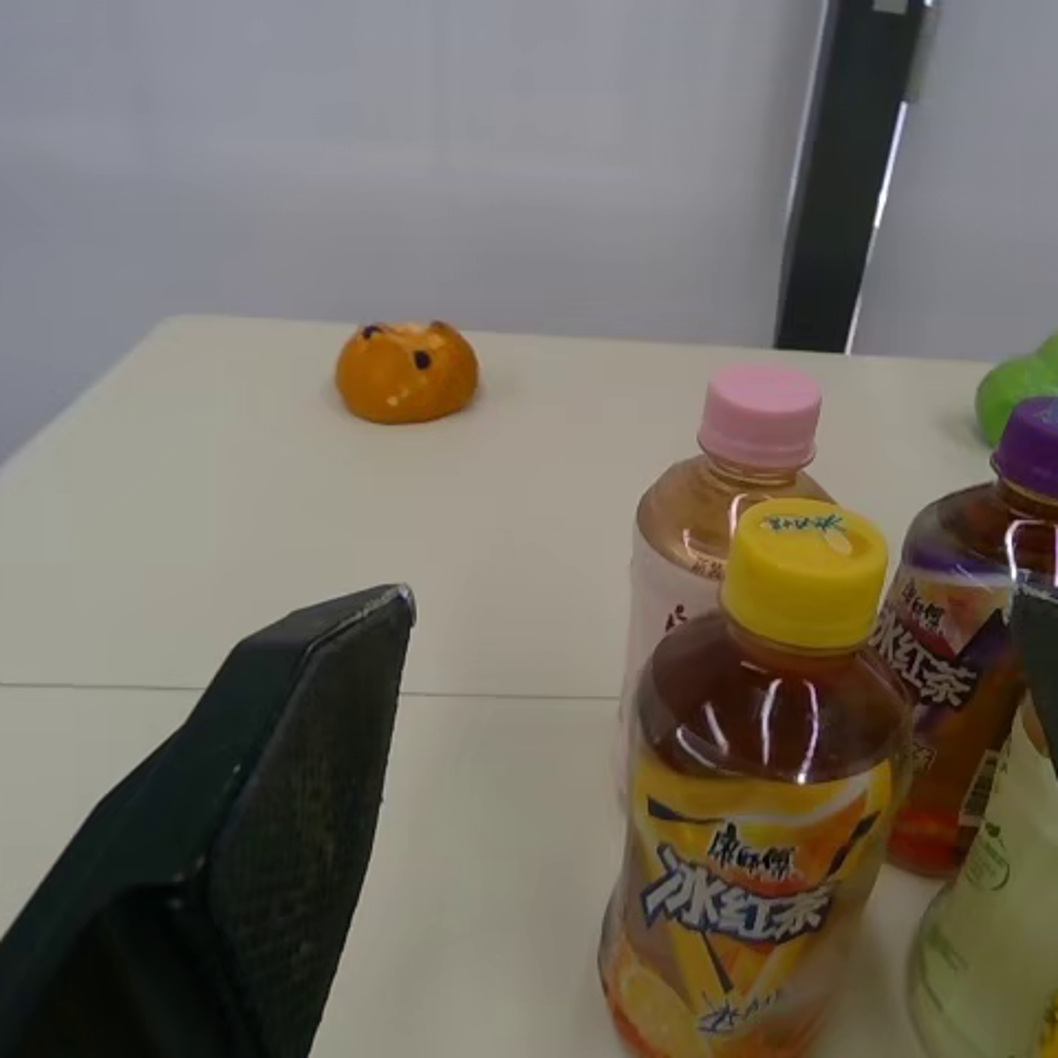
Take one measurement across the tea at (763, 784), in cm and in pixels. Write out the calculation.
Physical span ≈ 5.4 cm
Edges: (628, 766), (899, 803)
Apparent span = √((899 − 628)² + (803 − 766)²) = 274 px
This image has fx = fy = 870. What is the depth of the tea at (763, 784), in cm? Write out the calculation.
Depth = focal length × physical span ÷ apparent span = 870 × 5.4 ÷ 274 = 17.1 cm
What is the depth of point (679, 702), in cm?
17.1
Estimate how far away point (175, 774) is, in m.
0.06
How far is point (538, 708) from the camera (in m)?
0.33
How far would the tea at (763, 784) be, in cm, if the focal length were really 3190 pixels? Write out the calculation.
Depth = focal length × physical span ÷ apparent span = 3190 × 5.4 ÷ 274 = 62.9 cm
